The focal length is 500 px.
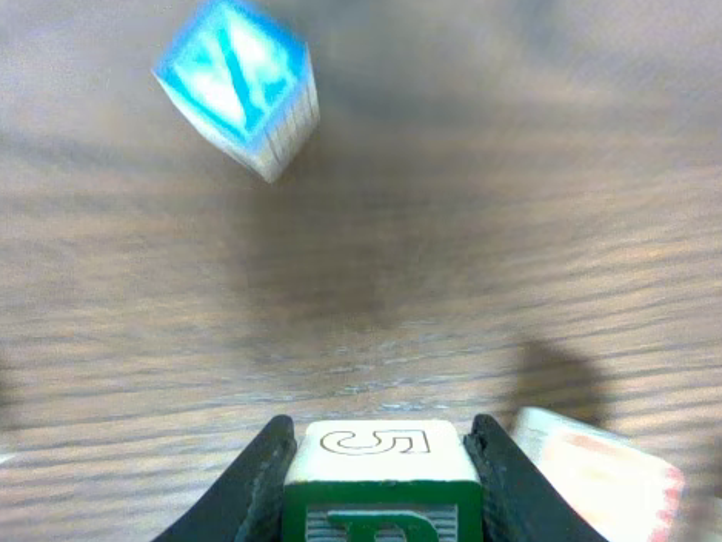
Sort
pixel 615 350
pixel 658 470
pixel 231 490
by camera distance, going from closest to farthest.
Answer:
pixel 231 490 → pixel 658 470 → pixel 615 350

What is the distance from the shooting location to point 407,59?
16.9 centimetres

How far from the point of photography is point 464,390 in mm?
160

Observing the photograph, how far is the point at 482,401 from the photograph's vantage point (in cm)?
16.0

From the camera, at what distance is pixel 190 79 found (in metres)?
0.137

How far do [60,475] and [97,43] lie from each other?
14.1 cm

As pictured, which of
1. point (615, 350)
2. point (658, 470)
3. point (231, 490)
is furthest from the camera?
point (615, 350)

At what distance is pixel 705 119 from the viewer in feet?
0.550

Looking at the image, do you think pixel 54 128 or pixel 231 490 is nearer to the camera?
pixel 231 490

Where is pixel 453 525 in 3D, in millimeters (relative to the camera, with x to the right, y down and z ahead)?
(13, 36, 71)

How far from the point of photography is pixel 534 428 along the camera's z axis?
0.145 metres

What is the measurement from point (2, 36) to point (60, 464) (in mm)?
142

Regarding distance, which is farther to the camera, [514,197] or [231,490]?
[514,197]

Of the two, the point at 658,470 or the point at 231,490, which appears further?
the point at 658,470

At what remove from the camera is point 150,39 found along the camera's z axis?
169 mm

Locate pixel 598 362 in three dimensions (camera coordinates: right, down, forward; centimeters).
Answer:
(7.8, 3.0, 16.1)

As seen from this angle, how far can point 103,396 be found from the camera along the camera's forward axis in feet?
0.523

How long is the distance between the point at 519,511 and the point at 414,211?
114 millimetres

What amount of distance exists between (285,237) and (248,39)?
5.9 cm

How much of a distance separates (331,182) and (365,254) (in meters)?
0.026

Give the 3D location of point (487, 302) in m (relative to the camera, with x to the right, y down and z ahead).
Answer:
(0.041, 0.010, 0.163)

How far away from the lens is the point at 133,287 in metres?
0.162
